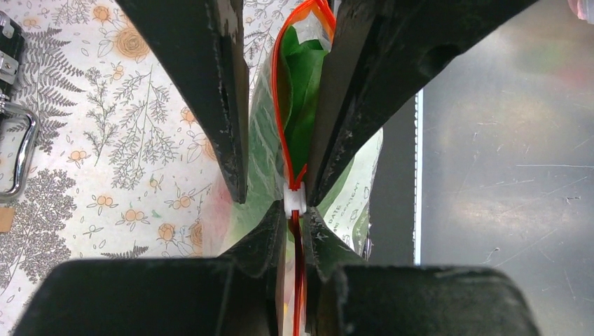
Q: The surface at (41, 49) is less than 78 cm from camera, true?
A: Yes.
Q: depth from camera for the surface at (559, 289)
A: 37.6 cm.
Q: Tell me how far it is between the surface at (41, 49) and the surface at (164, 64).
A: 42.1 cm.
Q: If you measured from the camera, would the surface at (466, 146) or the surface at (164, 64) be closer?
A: The surface at (164, 64).
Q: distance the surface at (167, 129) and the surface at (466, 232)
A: 38.8 cm.
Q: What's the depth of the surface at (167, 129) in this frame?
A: 35.7 cm.
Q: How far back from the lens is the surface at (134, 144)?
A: 34.9 cm.
